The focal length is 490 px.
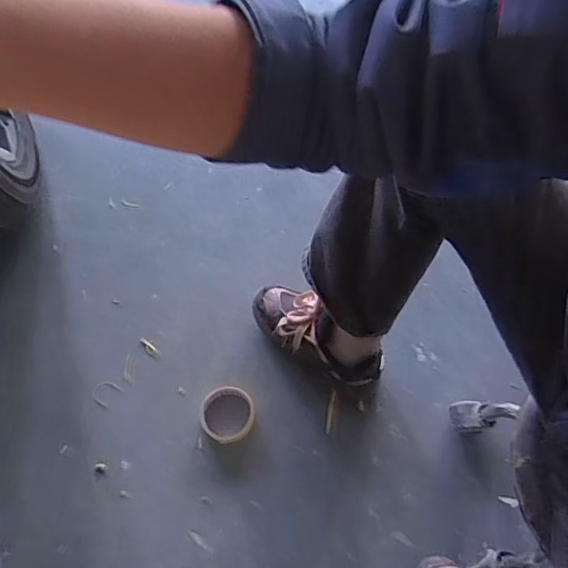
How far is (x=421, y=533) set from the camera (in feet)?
2.443

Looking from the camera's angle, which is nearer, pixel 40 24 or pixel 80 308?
pixel 40 24

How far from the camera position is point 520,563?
2.131 ft

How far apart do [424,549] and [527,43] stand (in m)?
0.719

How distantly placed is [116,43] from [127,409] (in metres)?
0.720

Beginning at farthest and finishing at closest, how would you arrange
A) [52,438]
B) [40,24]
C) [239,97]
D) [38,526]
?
[52,438] → [38,526] → [239,97] → [40,24]

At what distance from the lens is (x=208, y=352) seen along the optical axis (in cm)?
88.0

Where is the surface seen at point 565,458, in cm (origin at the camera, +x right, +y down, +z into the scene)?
(27.3, 16.9, 48.1)

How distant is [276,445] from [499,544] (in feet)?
1.181

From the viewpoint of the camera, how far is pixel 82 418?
83.0 centimetres

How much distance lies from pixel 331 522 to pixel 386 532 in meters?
0.084

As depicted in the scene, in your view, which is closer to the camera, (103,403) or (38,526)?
(38,526)

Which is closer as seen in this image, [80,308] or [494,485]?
[494,485]

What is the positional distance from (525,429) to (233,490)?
17.09 inches

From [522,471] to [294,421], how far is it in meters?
0.346

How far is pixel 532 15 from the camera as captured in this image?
22.7 centimetres

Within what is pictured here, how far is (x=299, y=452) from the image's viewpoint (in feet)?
2.615

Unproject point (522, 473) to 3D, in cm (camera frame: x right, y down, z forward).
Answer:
(29.4, 23.4, 61.0)

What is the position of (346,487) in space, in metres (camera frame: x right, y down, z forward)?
(0.097, 0.318, 0.772)

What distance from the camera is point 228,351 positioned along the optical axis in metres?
0.877

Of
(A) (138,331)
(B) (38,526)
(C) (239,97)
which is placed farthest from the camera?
(A) (138,331)

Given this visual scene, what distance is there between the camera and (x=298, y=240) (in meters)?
0.971

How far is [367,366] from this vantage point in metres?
0.771
